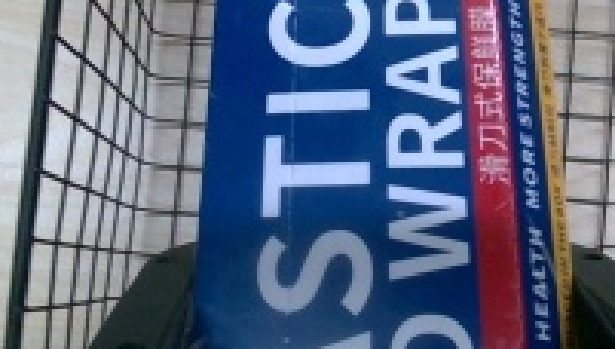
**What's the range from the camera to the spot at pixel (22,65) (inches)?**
About 8.1 in.

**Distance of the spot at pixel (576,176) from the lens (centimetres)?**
20.2 cm from the camera.

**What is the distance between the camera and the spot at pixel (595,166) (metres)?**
0.202 m from the camera.

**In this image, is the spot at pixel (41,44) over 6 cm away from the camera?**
yes

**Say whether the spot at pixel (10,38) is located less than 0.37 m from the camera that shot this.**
yes

